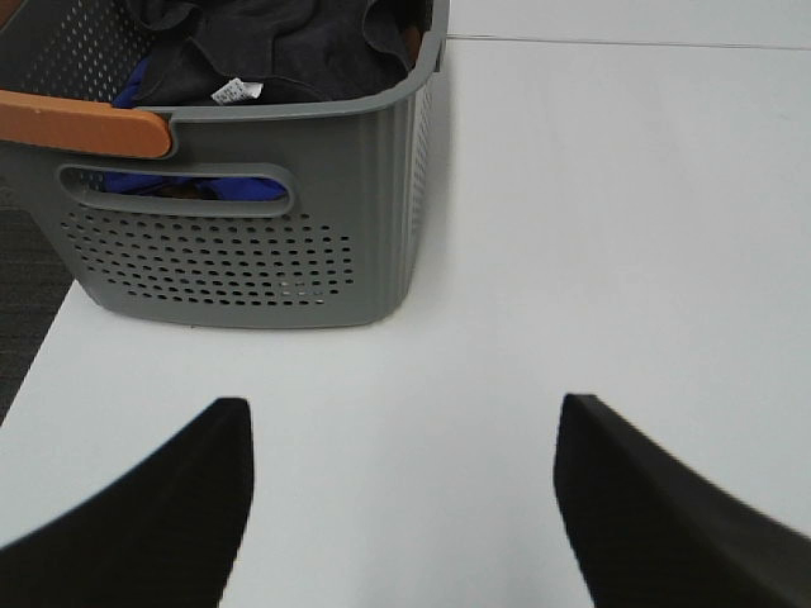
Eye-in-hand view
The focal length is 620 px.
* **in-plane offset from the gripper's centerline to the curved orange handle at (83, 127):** 145 mm to the left, 34 mm up
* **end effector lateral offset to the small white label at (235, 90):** 119 mm to the left
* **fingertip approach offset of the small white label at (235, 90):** 383 mm
